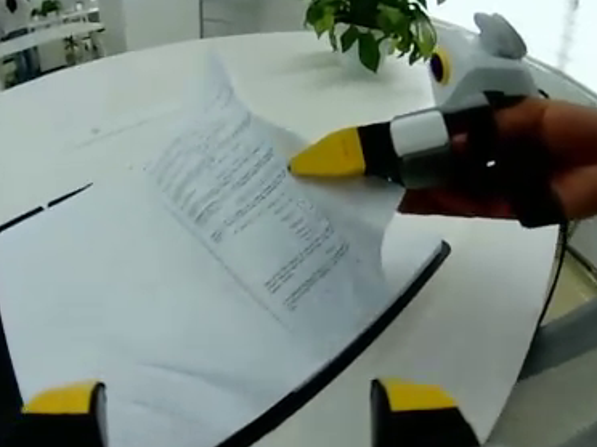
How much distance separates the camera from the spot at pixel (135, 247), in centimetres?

27

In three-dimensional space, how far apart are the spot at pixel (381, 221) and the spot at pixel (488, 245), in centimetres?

22

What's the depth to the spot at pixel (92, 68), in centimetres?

75

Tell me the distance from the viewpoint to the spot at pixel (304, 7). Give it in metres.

2.47

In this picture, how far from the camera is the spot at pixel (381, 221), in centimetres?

21

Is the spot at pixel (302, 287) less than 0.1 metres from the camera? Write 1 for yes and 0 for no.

0

